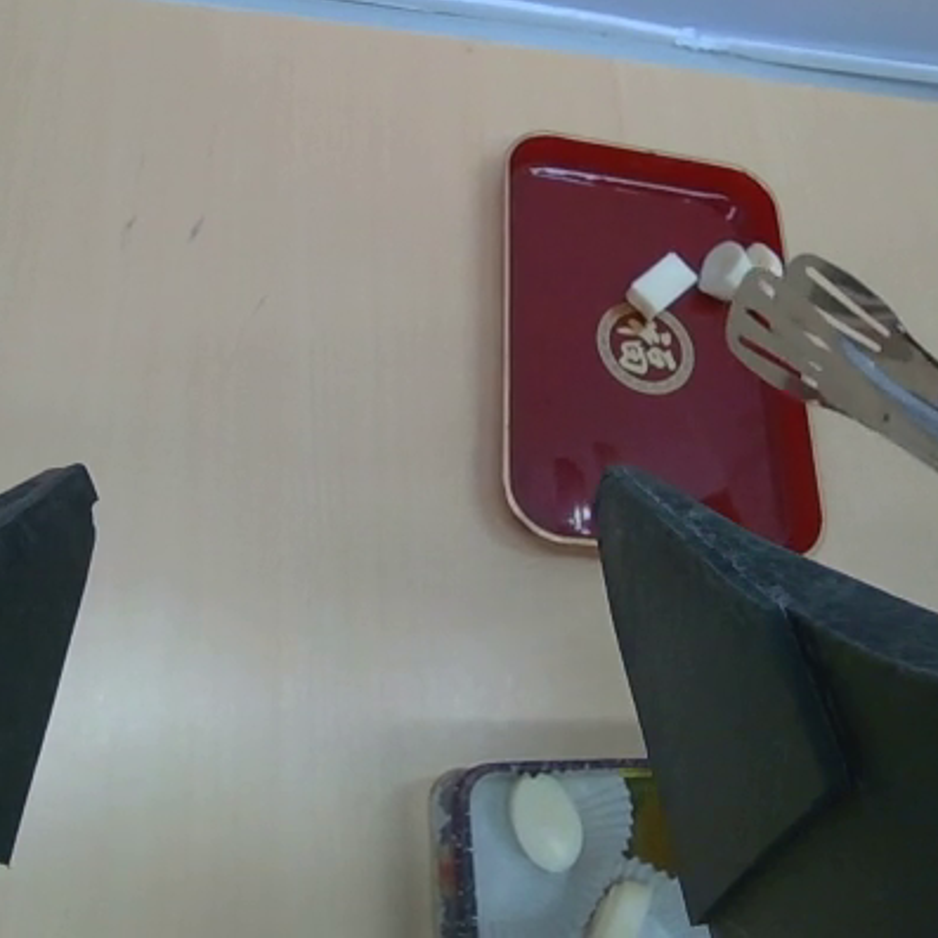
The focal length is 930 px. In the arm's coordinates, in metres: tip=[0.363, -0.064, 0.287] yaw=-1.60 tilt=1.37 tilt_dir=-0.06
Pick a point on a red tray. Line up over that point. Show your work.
Red tray: pixel (601, 395)
Where the gripper would land: (251, 718)
Error right in the image ≈ 0.171 m
Error up in the image ≈ 0.162 m
Image right, in the arm's axes = (cos(yaw), sin(yaw)) = (cos(-1.60), sin(-1.60)) = (-0.029, -1.000)
Image up, in the arm's axes = (-sin(yaw), cos(yaw)) = (1.000, -0.029)
Move = error right × image right + error up × image up = 0.171 × (-0.029, -1.000) + 0.162 × (1.000, -0.029) = (0.157, -0.176) m
Target = tip + move = (0.363, -0.064) + (0.157, -0.176) = (0.520, -0.240) m
Distance to move = √(0.157² + (-0.176)²) = 0.236 m
Lined up before the move (within 0.02 m)? 0.236 ≥ 0.02, so no
